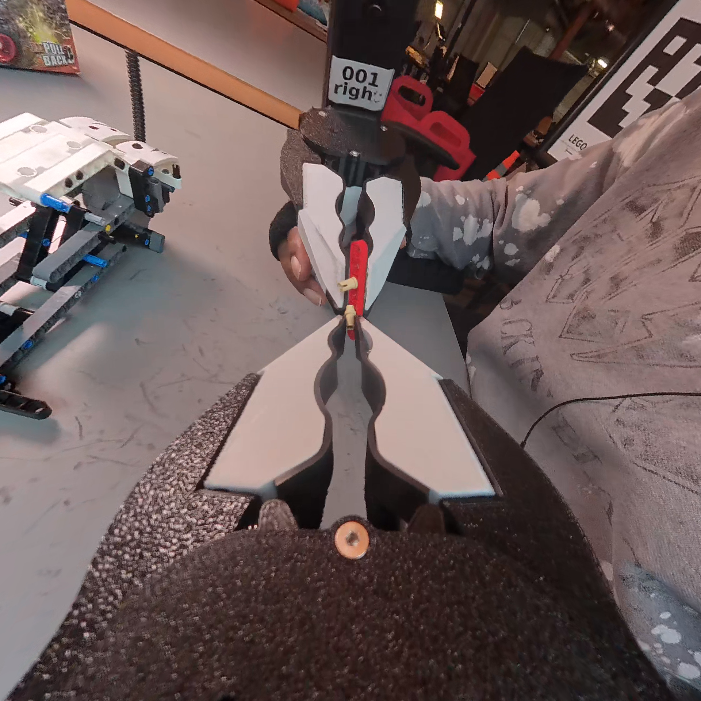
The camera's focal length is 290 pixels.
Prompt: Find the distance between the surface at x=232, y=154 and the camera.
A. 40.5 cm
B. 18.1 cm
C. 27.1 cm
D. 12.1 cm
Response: A

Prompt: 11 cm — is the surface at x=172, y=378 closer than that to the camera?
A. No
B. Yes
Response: A

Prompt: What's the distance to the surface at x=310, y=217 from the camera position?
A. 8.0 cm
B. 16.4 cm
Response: B

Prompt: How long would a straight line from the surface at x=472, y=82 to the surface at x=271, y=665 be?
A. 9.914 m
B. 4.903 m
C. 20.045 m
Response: B

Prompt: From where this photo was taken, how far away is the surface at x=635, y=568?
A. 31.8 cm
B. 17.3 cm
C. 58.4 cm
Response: B

